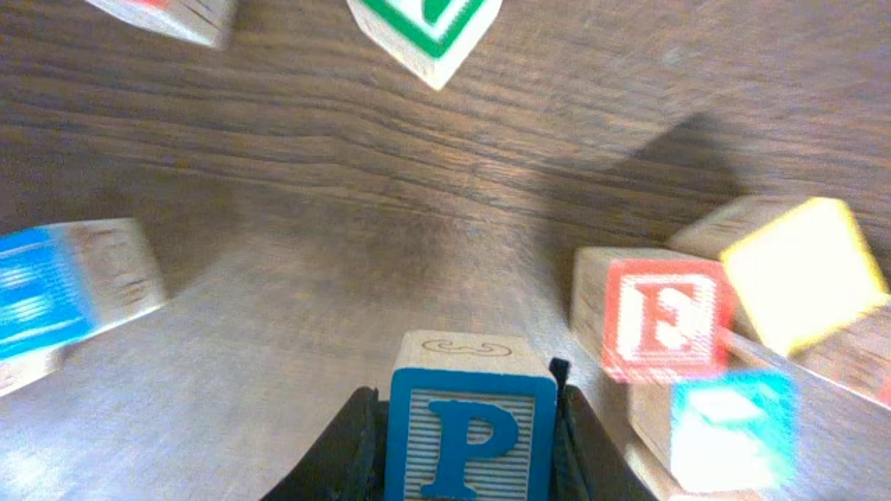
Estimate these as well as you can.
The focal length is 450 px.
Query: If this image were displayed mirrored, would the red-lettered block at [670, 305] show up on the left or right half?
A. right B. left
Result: B
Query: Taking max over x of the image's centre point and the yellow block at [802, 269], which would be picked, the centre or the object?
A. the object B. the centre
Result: A
